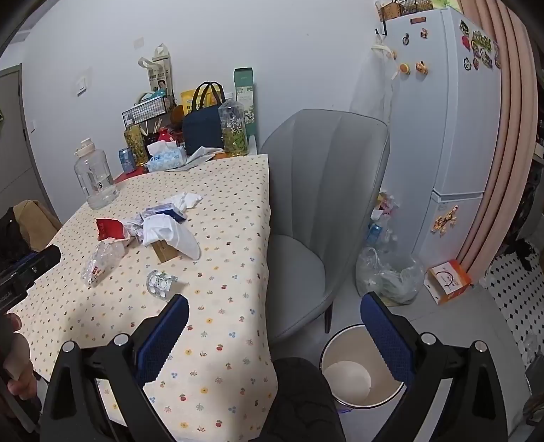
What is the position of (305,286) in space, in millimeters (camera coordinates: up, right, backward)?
(-194, 100, -617)

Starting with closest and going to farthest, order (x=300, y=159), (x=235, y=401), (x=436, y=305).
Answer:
(x=235, y=401) < (x=300, y=159) < (x=436, y=305)

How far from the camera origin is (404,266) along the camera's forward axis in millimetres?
879

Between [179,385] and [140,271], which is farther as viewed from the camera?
[140,271]

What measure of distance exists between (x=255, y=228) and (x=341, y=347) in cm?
46.0

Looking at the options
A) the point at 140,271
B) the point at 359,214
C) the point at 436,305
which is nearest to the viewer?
the point at 140,271

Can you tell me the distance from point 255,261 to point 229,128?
1.729 feet

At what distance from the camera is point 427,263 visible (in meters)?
0.966

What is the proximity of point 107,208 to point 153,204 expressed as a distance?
20.1 centimetres

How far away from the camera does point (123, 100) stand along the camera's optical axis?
2.913ft

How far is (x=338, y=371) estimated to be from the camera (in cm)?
58.1

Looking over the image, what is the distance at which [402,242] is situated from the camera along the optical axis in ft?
3.447

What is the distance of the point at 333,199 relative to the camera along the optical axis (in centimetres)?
59.8

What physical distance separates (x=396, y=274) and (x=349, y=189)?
0.627m

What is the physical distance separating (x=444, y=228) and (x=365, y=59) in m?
0.979

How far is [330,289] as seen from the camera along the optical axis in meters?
0.573

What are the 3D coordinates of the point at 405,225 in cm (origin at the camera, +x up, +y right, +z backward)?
(-1.5, 71.6, -100.6)

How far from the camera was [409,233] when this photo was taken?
3.227 feet

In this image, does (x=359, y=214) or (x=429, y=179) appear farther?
(x=429, y=179)

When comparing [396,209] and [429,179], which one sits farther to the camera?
[396,209]

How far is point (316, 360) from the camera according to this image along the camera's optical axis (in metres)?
0.789

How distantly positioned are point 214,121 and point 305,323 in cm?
73.8

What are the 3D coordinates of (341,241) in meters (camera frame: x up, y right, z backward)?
(-0.052, 0.179, -0.538)
